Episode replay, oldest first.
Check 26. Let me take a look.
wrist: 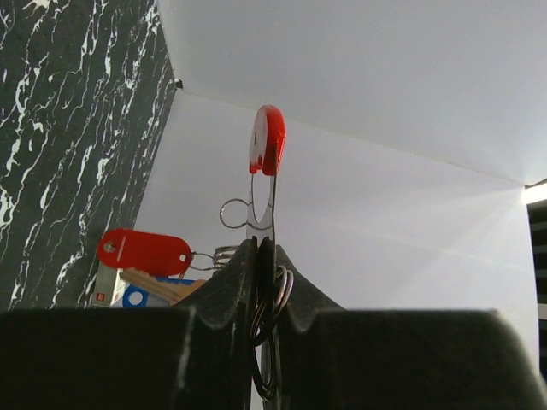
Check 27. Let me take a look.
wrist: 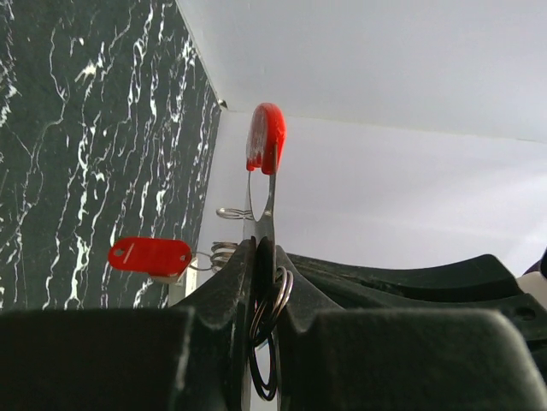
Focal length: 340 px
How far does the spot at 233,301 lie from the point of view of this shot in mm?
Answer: The camera is 82 mm from the spot at 233,301.
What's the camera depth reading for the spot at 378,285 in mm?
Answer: Roughly 161 mm from the viewpoint.
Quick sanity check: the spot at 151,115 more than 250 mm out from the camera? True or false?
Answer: True.
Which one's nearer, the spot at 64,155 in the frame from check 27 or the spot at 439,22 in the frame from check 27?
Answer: That would be the spot at 64,155 in the frame from check 27.
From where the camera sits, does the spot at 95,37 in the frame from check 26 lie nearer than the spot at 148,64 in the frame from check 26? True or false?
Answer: True.
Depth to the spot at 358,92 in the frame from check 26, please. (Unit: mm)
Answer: Estimated at 708 mm.
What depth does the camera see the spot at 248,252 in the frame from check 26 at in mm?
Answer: About 126 mm.
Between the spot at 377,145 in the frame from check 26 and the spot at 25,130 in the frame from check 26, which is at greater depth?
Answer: The spot at 377,145 in the frame from check 26 is farther.
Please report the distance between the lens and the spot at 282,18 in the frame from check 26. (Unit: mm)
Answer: Somewhere near 566 mm.
